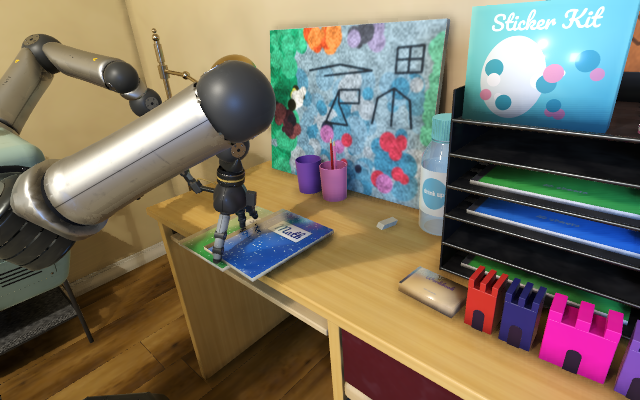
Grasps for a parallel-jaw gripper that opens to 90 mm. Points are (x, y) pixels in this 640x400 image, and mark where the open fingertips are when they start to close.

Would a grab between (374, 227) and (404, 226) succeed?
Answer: No

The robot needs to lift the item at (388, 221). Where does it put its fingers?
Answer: [[381, 218], [398, 229]]

